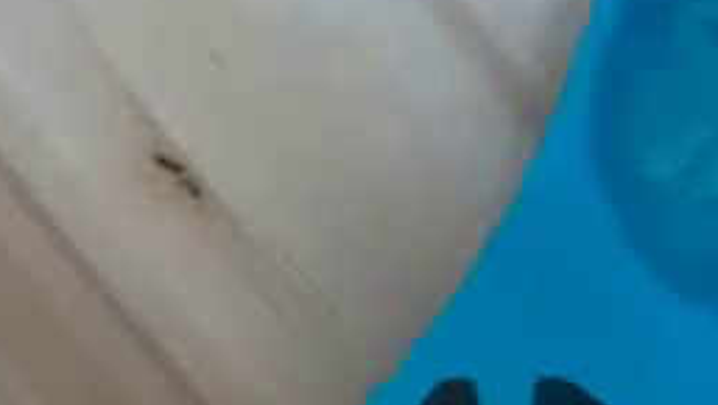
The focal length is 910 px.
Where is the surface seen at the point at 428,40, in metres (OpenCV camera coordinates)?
(0.012, -0.028, 0.159)

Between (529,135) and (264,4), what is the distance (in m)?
0.051

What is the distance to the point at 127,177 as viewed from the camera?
0.165 m

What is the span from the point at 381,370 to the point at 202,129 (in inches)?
2.09

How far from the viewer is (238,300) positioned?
0.165 m

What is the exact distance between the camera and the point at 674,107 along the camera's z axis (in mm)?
148

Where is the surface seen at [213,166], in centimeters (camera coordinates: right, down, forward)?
(-2.5, -0.6, 16.4)

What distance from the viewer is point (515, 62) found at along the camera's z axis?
15.7 centimetres

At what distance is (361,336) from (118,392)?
4.6 cm

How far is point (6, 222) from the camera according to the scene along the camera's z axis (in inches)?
6.62

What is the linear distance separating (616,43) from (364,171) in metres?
0.048

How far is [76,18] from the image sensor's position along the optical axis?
0.164m

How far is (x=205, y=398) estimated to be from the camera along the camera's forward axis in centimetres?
16.7

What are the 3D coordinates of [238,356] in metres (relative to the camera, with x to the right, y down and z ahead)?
(-0.022, 0.028, 0.166)

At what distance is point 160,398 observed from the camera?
0.168 metres

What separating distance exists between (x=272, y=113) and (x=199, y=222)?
0.023 metres

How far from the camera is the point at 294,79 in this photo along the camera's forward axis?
0.161 meters
